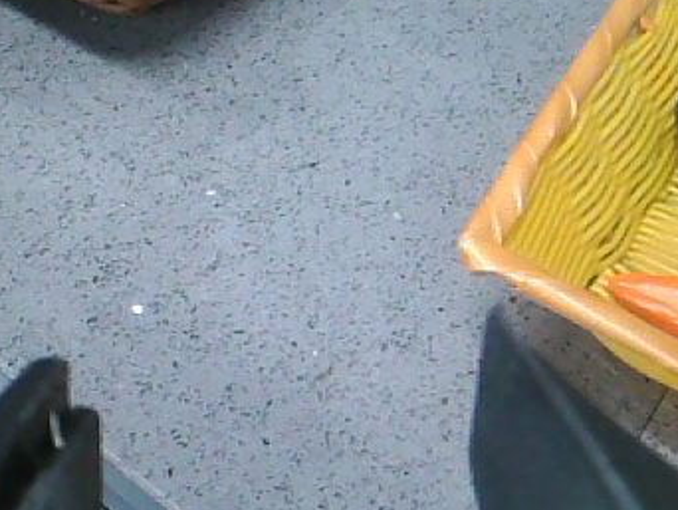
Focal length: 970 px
Estimate the camera's range to the spot at (159, 320).
[1] 82.7 centimetres [2] 38.3 centimetres

2

Tell me the distance between the camera and the spot at (395, 459).
[1] 35.3 centimetres [2] 17.5 centimetres

1

From the camera, how far is the spot at (375, 429)?
[1] 18.9 centimetres [2] 35.9 centimetres

2

Depth of the spot at (569, 219) from the viewer?
[1] 57.4 centimetres [2] 22.5 centimetres [3] 35.9 centimetres

3

Find the distance between the spot at (221, 324) and the camera.
[1] 20.6 centimetres [2] 38.2 centimetres

2

Find the distance between the spot at (675, 268) and the camera.
[1] 38.4 centimetres [2] 23.1 centimetres [3] 106.5 centimetres [4] 63.9 centimetres

1

Is the separation between the spot at (631, 18) and the camera under 20 centimetres?
[1] No [2] Yes

1

Measure how far the spot at (395, 459) and the spot at (675, 268) are from each other.
[1] 12.9 centimetres [2] 7.1 centimetres

1

